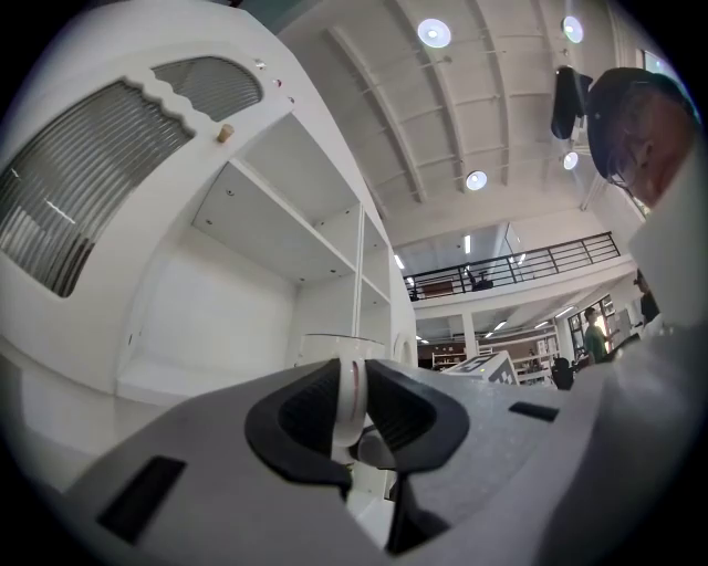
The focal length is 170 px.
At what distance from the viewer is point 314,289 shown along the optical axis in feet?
1.767

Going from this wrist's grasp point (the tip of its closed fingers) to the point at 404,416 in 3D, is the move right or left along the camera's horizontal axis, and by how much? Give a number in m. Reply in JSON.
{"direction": "right", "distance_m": 0.019}

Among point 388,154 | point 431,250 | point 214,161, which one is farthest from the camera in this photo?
point 431,250

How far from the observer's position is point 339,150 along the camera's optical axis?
3.959 feet

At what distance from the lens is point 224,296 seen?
36.2cm

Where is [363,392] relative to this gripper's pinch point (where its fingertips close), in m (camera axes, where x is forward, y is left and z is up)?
(-0.008, 0.001, -0.024)

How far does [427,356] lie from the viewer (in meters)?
6.353

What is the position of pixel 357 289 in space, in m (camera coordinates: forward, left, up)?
(0.467, -0.015, -0.024)

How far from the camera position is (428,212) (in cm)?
549.4

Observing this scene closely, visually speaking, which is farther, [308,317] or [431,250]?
[431,250]

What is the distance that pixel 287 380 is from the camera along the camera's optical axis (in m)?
0.076

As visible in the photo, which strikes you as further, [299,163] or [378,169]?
[378,169]

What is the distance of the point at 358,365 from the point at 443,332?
681.0cm

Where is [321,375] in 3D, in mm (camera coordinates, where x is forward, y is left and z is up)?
(88, 18, -55)

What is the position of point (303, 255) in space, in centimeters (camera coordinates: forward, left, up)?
(41.5, 12.5, 6.4)

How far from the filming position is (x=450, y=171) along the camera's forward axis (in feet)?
14.409

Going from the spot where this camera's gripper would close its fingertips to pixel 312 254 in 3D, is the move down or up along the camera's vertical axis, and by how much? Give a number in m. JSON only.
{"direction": "up", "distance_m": 0.119}

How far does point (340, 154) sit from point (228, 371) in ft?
5.190

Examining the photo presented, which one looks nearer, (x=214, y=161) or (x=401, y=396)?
(x=401, y=396)

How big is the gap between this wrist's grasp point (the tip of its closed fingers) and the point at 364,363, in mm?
4

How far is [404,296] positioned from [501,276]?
3.686 meters

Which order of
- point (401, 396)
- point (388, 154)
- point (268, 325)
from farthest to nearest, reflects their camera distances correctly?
1. point (388, 154)
2. point (268, 325)
3. point (401, 396)

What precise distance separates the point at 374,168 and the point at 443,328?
5938 mm

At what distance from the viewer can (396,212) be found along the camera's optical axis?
6195 millimetres

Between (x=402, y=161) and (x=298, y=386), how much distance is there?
600.9 cm

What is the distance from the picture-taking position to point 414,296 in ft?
15.062

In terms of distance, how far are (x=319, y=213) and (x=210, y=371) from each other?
2.163 feet
